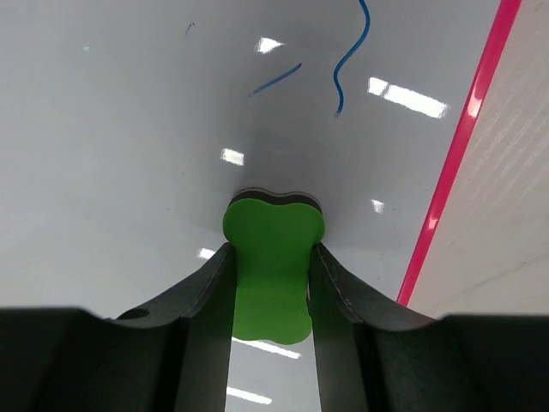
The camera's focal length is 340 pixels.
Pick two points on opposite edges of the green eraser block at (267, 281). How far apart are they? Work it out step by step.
Real span ≈ 6.6 cm
Edges: (261, 339), (276, 195)
Apparent span = √((276 - 261)² + (339 - 195)²) = 145 px
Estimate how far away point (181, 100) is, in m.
0.132
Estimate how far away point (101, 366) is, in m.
0.040
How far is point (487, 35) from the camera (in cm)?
11.1
